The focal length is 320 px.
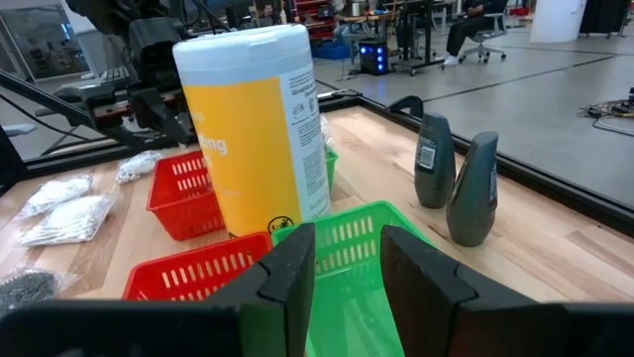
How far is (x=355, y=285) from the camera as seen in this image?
0.286m

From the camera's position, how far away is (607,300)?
0.245m

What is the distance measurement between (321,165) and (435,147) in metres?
0.132

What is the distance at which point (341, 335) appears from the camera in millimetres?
244

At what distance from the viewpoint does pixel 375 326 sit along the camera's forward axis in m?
0.247

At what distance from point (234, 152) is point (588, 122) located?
3426 mm

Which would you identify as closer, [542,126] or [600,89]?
[542,126]

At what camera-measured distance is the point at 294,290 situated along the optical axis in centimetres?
6.7

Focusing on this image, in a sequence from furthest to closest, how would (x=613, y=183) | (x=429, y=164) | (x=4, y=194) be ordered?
(x=613, y=183) > (x=4, y=194) > (x=429, y=164)

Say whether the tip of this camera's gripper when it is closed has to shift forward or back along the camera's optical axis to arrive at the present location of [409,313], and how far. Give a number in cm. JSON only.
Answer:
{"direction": "back", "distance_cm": 2.9}

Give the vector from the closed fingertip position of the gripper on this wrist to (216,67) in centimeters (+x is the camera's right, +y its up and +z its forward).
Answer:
(-7.9, 9.4, 10.7)

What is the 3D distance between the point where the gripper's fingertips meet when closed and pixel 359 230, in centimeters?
19.4

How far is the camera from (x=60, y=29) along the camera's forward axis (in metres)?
3.393

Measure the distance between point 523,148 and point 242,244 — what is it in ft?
8.979

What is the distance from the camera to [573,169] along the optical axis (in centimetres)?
211.2

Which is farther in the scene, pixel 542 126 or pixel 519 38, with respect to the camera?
pixel 519 38

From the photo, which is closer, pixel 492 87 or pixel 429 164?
pixel 429 164

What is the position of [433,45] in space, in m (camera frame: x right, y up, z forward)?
(1.825, 2.125, 5.029)

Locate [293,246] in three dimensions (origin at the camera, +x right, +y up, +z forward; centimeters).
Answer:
(-0.6, -1.7, 8.4)

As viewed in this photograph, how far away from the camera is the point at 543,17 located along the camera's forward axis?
4.369 metres

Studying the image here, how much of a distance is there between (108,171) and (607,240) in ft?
2.426

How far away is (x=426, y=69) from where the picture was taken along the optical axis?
16.350 feet

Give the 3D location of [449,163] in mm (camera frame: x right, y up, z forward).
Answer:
(143, 18, 347)

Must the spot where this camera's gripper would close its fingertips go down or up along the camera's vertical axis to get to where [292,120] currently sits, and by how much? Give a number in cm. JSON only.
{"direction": "up", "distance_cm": 6.4}

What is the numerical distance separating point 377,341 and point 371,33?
5091mm

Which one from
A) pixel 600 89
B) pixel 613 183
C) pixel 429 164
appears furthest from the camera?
pixel 600 89

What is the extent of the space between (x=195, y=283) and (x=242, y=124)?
0.143m
